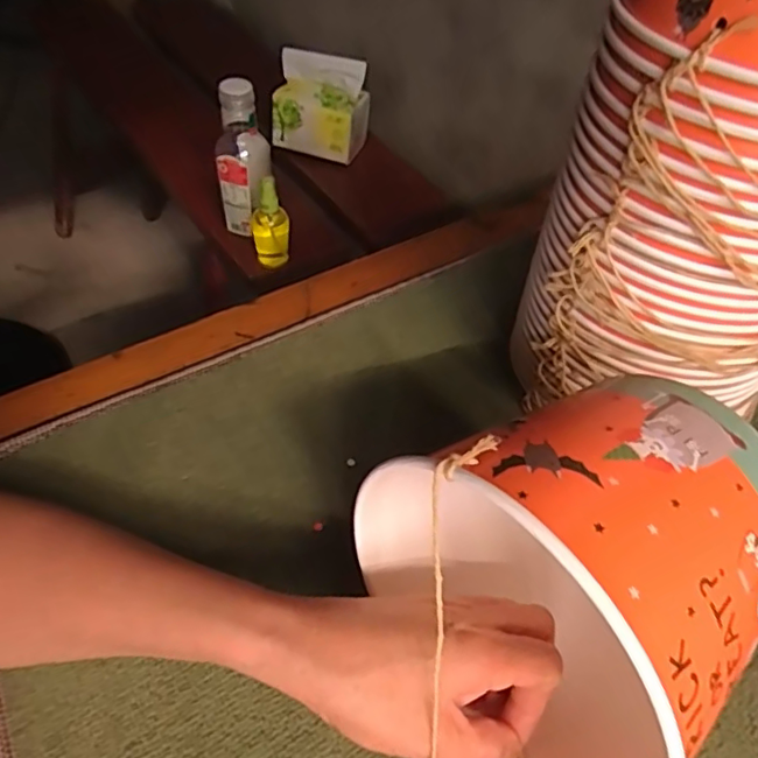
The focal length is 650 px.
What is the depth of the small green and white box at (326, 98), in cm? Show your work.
Endpoints: (320, 53), (320, 158)
True span ≈ 16.4 cm
Span in the image = 158 − 53 = 105 px
Distance from the camera = focal length × true span ÷ span in the image = 650 × 16.4 ÷ 105 = 101.5 cm
